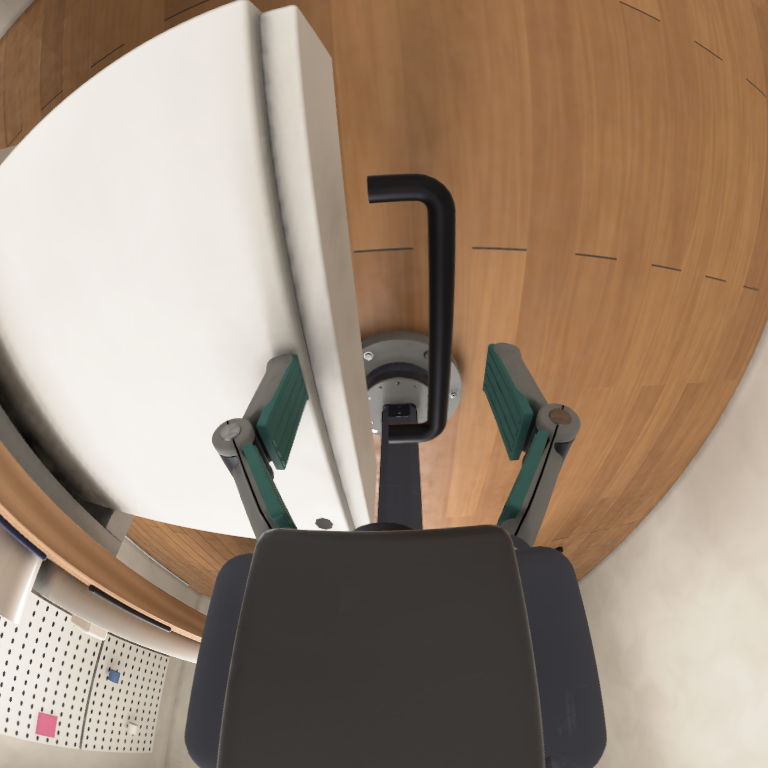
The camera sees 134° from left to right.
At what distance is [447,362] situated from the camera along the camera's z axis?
0.612 feet

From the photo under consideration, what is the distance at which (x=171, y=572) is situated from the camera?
101.42 inches

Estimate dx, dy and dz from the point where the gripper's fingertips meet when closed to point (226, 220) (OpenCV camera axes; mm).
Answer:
(-62, -58, -36)

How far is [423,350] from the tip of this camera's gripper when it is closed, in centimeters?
71.0

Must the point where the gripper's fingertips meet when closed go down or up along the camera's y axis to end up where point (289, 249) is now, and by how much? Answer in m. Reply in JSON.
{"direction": "up", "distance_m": 0.051}

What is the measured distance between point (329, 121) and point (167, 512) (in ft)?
1.084

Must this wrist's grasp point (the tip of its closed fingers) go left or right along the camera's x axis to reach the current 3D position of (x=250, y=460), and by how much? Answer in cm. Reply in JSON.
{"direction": "left", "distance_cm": 4.4}

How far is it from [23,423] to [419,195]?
42.1 centimetres

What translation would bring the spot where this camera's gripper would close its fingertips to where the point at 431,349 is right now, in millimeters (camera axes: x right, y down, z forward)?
(23, -18, 48)

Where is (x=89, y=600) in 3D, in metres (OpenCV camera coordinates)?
(-0.431, 0.317, 0.261)

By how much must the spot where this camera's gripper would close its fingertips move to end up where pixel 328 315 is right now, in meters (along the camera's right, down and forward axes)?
(-0.028, -0.027, -0.001)

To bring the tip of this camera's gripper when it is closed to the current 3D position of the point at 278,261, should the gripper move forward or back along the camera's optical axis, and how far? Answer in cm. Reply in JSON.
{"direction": "back", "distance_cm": 2.3}

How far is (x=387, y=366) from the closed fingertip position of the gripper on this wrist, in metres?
0.716

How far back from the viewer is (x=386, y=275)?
0.761m

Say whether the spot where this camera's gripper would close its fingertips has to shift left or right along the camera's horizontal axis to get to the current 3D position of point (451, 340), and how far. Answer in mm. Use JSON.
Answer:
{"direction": "right", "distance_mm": 34}

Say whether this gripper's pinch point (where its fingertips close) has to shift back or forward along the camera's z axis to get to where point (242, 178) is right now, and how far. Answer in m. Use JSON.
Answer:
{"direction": "back", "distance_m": 0.045}

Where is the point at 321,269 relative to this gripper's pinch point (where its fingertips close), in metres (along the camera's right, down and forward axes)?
(-0.029, -0.044, -0.013)

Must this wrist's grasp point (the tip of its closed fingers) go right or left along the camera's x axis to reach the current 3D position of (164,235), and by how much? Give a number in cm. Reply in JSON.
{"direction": "left", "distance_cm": 9.3}

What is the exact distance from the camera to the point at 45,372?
0.148 metres

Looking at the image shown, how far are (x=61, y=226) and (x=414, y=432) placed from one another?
0.821ft
